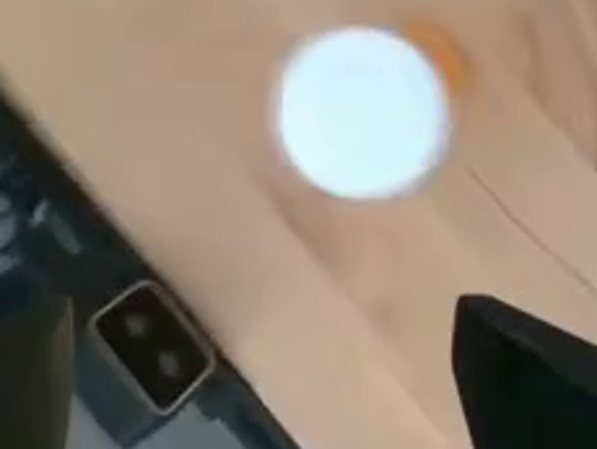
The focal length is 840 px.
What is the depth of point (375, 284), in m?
0.292
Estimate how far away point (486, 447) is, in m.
0.097
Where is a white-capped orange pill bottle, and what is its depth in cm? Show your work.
Pixel: (364, 112)
Edges: (273, 112), (450, 112)
Apparent span = 450 − 273 = 177 px
Real span ≈ 4.5 cm
Depth = focal length × real span / apparent span = 840 × 4.5 / 177 = 21.4 cm
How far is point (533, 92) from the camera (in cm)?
25.6
